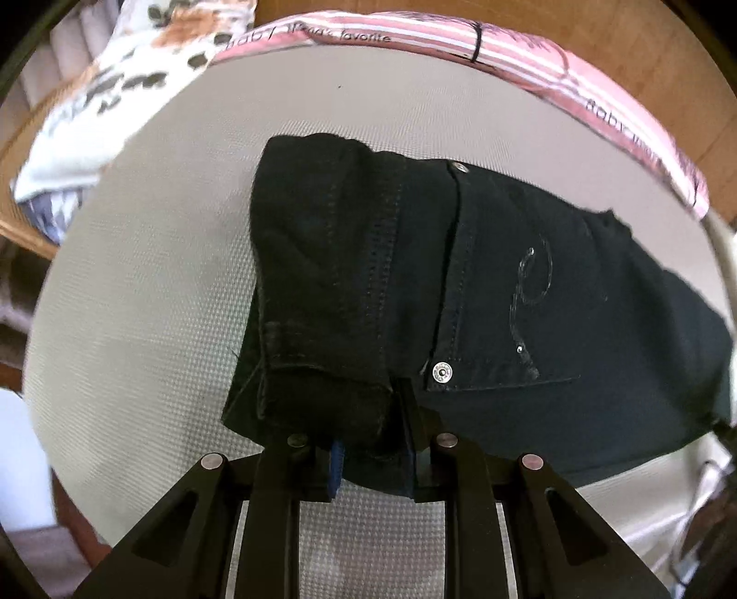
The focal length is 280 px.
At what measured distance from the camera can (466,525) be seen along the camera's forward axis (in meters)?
0.04

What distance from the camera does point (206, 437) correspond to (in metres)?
0.12

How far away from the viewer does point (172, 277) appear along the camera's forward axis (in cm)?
15.4

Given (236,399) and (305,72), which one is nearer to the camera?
(236,399)

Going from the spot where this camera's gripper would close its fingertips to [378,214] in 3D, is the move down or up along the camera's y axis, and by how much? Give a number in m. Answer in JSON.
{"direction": "up", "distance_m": 0.081}

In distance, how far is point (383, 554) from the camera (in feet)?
0.36

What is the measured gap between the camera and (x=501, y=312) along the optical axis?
0.461 feet

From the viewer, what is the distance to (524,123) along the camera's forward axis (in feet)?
0.80

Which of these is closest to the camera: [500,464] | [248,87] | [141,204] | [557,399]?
[500,464]

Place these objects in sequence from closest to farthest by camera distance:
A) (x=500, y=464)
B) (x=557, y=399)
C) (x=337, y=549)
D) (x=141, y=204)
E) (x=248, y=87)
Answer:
(x=500, y=464) → (x=337, y=549) → (x=557, y=399) → (x=141, y=204) → (x=248, y=87)

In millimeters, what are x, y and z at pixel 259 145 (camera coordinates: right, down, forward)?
(-94, -141, 198)

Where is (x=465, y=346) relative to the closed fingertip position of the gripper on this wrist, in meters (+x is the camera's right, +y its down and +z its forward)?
(0.046, -0.018, 0.001)

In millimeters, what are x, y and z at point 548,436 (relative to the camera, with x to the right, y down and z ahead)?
(100, 70, 126)

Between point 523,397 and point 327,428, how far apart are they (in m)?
0.10

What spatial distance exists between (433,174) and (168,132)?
0.945ft

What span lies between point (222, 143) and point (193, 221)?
0.09m

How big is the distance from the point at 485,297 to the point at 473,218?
4.6cm

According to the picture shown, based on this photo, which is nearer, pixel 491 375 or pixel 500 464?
pixel 500 464

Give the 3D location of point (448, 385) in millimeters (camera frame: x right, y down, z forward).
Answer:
(36, 34, 126)

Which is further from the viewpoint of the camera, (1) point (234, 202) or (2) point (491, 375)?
(1) point (234, 202)

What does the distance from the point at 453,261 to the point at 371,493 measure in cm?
12.7

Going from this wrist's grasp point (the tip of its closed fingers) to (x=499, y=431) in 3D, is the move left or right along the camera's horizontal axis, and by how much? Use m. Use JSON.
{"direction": "right", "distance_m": 0.065}

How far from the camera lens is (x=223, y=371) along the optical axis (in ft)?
0.46

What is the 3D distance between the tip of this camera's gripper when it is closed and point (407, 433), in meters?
0.05

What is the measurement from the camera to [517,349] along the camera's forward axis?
13.7cm

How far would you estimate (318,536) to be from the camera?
111 millimetres

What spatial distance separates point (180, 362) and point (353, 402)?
0.12 meters
